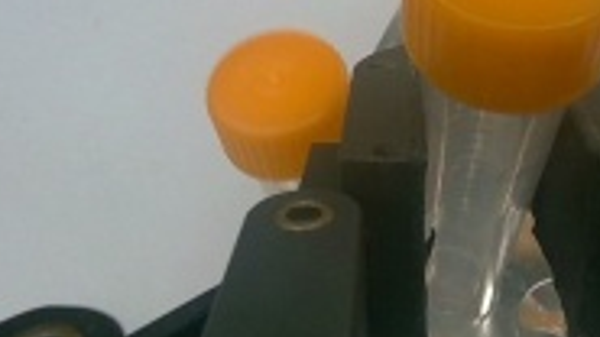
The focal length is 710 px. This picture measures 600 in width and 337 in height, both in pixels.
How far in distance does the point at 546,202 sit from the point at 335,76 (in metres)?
0.034

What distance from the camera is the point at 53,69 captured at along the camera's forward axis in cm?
28.9

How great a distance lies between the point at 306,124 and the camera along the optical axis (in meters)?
0.100

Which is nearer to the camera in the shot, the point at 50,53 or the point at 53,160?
the point at 53,160

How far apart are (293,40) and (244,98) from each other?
0.038ft

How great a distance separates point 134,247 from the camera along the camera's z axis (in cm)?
24.2

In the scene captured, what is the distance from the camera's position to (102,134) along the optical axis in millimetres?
269

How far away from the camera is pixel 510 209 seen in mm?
88

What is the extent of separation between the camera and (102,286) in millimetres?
236

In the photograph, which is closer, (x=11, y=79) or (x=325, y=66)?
(x=325, y=66)

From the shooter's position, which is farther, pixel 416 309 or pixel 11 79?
pixel 11 79

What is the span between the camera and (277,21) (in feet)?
0.944

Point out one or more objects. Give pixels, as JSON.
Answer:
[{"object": "clear tube", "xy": [478, 225]}]

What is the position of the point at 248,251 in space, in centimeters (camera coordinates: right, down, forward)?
(-0.5, 0.8, 6.9)

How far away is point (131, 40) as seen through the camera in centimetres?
29.2

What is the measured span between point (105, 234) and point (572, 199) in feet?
0.632

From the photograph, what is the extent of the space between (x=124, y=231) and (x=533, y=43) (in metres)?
0.208

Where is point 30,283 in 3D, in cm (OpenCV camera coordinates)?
(-8.2, 3.5, 24.1)
